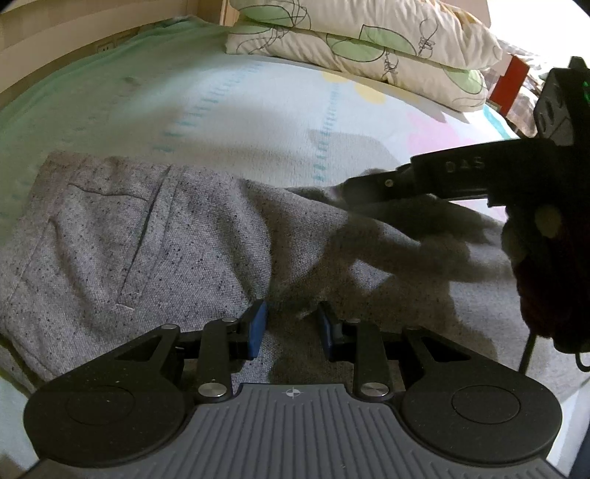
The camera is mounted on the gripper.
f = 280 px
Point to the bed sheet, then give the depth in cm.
(236, 111), 30.1 cm
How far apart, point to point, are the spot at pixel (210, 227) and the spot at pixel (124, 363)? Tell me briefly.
Somewhere around 9.7 cm.
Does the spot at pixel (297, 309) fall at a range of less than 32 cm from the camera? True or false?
True.
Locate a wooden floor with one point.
I can't tell, because I don't see any wooden floor.
